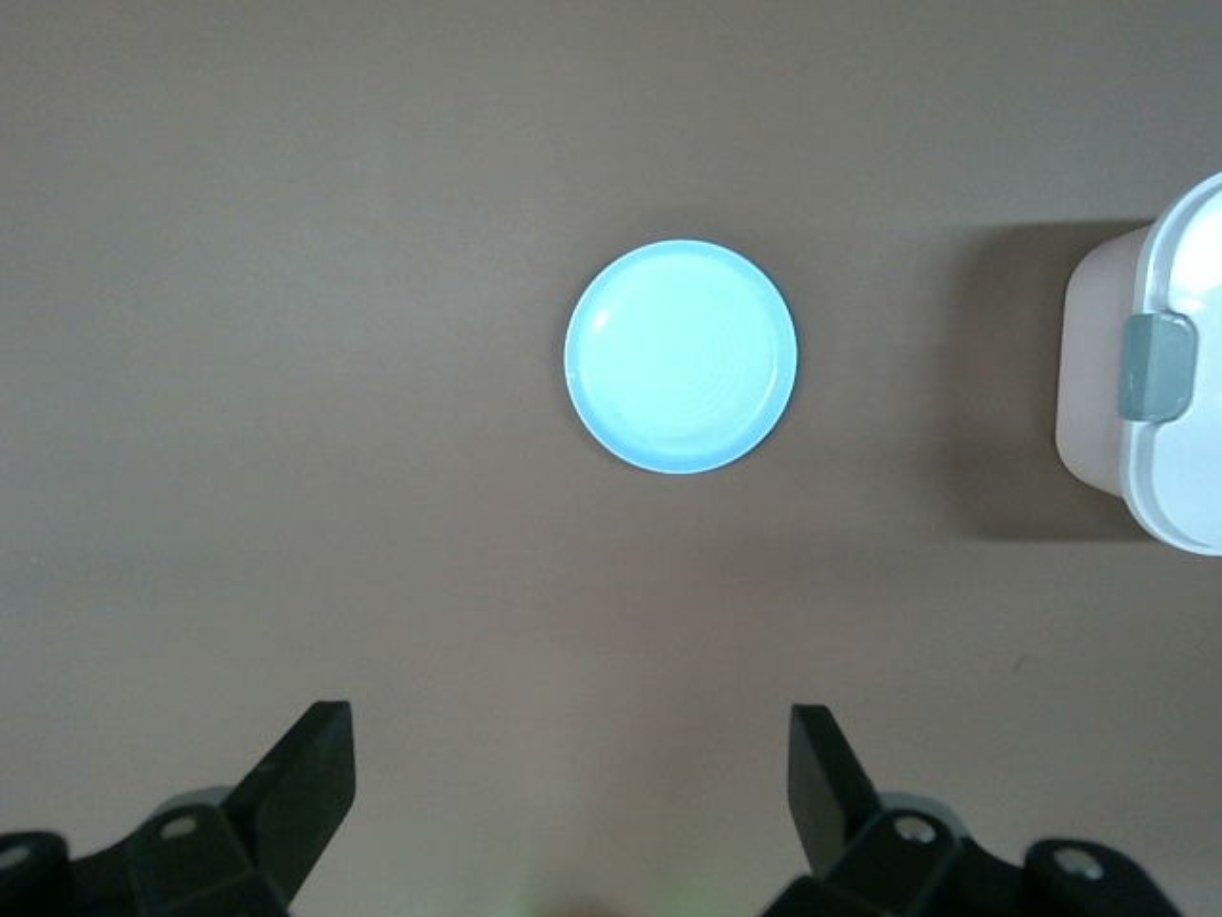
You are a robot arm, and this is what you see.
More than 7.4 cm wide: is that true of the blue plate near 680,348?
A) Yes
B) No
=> A
